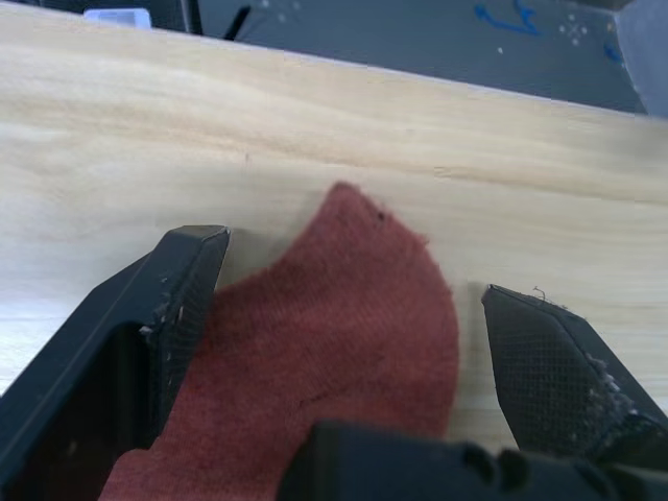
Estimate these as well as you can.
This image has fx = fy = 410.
**Question:** Report the point-to-point distance between the surface at (x=658, y=455) and the surface at (x=306, y=196). I need it in centimeters. Number only.
**Answer:** 8.5

**Question:** Which has more distance from the camera: the surface at (x=339, y=225) or the surface at (x=658, y=455)?
**Answer:** surface at (x=339, y=225)

**Question:** How far away does the surface at (x=333, y=136) sit from the point where this was shot? I need it in centimeters. Number only.
**Answer:** 11.4

**Question:** Measure the straight-line distance from the surface at (x=333, y=136) to the surface at (x=368, y=98). I need it in centimeters. Number only.
**Answer:** 1.7

**Question:** Does the surface at (x=16, y=331) fall at a range of less than 7 cm from the camera?
**Answer:** No.

**Question:** The surface at (x=339, y=225) is how far from the surface at (x=16, y=331)? I need it in centimeters. Number only.
**Answer:** 7.8

